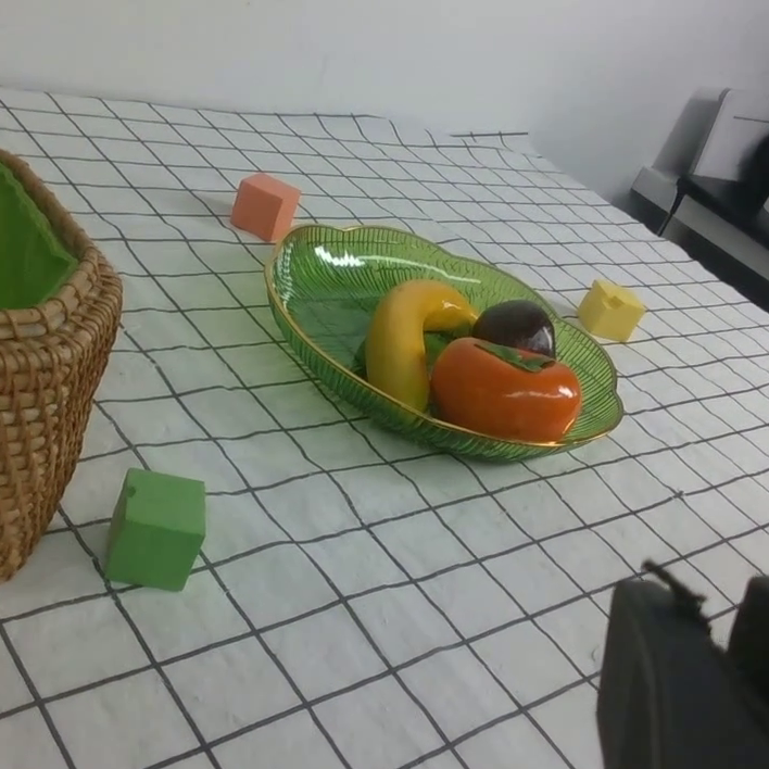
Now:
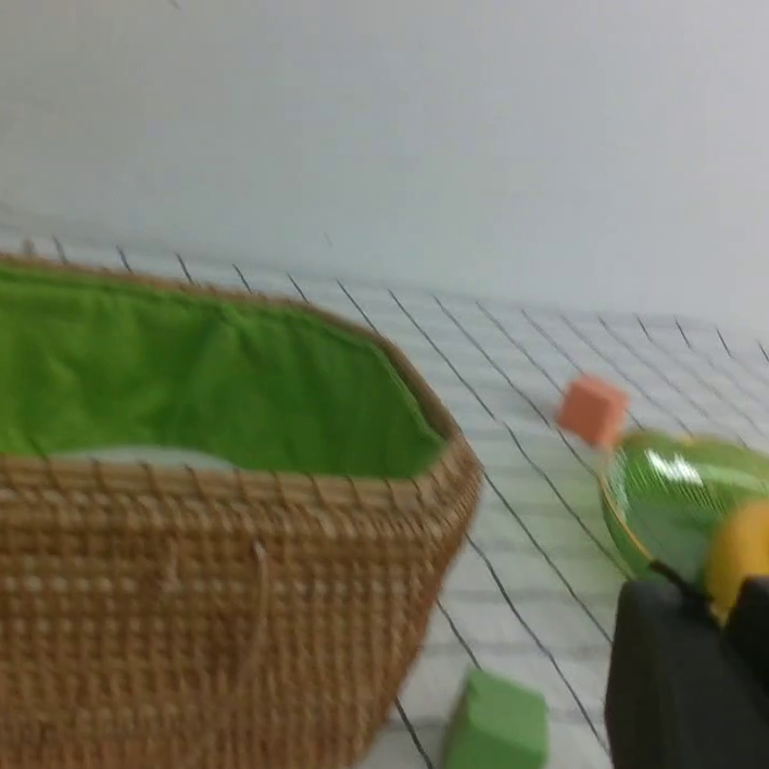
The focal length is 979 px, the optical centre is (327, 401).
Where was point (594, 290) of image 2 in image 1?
[269, 82]
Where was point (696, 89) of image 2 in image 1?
out of view
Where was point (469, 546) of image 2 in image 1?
[139, 358]
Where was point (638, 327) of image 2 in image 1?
[314, 119]
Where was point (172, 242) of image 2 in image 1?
out of view
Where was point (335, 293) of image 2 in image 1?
out of view
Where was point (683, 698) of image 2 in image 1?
on the gripper
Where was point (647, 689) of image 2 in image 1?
on the gripper
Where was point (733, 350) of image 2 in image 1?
[405, 136]
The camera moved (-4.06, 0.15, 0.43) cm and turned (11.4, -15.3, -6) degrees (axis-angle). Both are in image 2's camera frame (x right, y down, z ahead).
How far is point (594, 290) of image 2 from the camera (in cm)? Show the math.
Same point in image 1: (269, 82)
Lens distortion: small
Without the rotation = (269, 82) rotated by (-11.4, 15.3, 6) degrees = (554, 292)
Parallax in x = 554 - 594 = -40 px
Pixels from centre = 554 - 327 = 227 px
Depth = (focal length * move right - pixels from centre * move ahead) / parallax = (979 * (-4.06) - 227 * 0.43) / (-40) = (-3974.74 - 97.61) / (-40) = -4072.35 / (-40) = 101.8 cm
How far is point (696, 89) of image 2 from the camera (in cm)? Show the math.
Same point in image 1: out of view, so can't triangulate
Depth by eye ~ 92.7 cm
